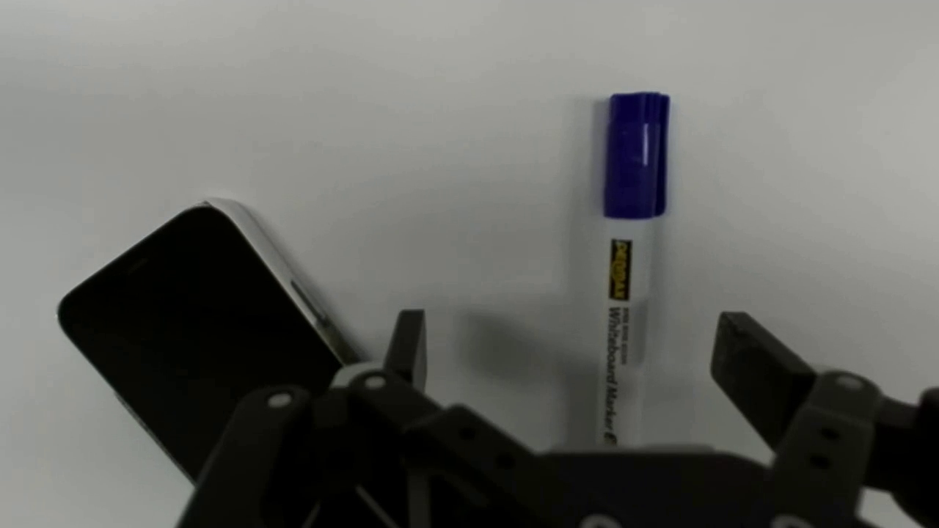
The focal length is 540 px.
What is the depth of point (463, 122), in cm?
17.0
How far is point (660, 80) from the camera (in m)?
0.17
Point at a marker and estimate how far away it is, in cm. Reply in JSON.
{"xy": [637, 133], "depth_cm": 15.8}
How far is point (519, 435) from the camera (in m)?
0.20
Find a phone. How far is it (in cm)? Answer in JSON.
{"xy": [194, 321], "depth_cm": 17.6}
